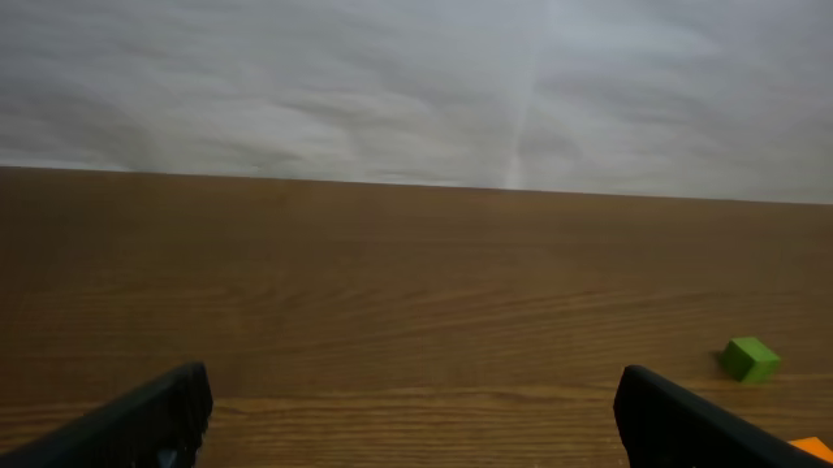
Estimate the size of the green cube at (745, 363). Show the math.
Physical size ≈ 3.9 cm
Edge pixels: (734, 376), (763, 343)
Apparent size = √((763 − 734)² + (376 − 343)²) = 44 px
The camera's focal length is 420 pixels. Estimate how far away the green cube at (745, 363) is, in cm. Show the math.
Distance = focal length × physical size ÷ apparent size = 420 × 3.9 ÷ 44 = 37.2 cm
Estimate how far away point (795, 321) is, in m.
0.440
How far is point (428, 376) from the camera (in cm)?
32.8
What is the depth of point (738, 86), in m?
0.636
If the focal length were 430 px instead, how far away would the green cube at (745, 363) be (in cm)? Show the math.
Distance = focal length × physical size ÷ apparent size = 430 × 3.9 ÷ 44 = 38.1 cm
